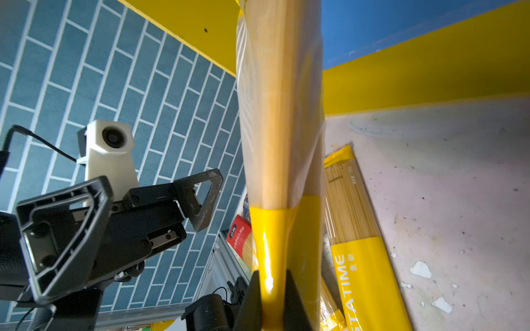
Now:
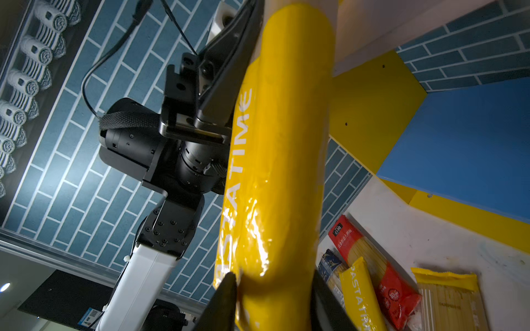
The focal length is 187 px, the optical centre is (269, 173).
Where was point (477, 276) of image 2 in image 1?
[351, 146]
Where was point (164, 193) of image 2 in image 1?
moved
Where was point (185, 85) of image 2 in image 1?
moved
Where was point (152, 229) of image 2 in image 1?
moved
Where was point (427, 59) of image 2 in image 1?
out of view
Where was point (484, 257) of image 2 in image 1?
[353, 130]
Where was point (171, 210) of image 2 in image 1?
moved
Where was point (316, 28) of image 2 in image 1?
moved
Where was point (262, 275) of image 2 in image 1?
moved
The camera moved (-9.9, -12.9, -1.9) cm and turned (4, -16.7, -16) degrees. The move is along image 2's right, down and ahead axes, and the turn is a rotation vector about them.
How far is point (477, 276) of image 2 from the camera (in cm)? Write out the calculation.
Match in image 1: (351, 146)
Lens distortion: small, but non-square pixels can throw off triangulation
Depth ≈ 32.0 cm
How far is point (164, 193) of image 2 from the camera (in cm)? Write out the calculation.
Match in image 1: it moved, so can't triangulate
Depth ≈ 20.1 cm
